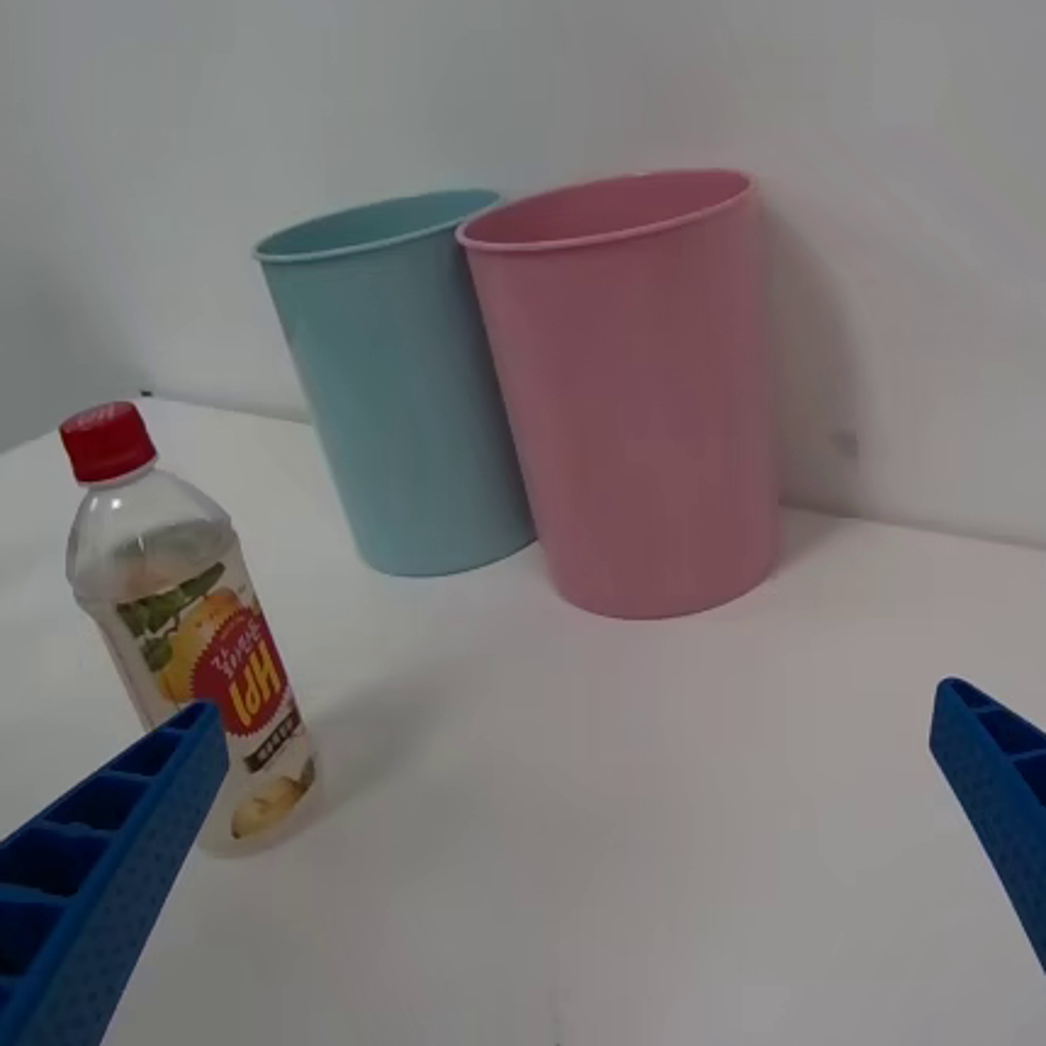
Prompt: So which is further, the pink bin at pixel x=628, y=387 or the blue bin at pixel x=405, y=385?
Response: the blue bin

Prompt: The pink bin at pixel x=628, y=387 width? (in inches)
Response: about 5.9 in

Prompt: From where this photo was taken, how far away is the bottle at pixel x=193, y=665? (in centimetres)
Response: about 39.9 cm

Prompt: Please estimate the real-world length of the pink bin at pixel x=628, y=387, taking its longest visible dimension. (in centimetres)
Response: about 27.0 cm

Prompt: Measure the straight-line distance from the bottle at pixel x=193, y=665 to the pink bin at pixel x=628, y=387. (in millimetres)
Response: about 242 mm

